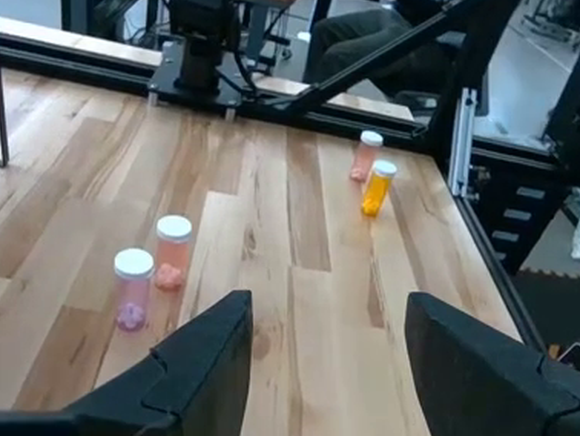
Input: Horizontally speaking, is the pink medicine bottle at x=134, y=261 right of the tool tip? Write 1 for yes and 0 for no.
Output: 0
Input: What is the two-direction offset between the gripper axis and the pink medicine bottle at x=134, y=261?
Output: Left 0.121 meters / down 0.082 meters
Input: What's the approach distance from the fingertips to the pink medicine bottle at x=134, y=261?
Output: Around 0.218 meters
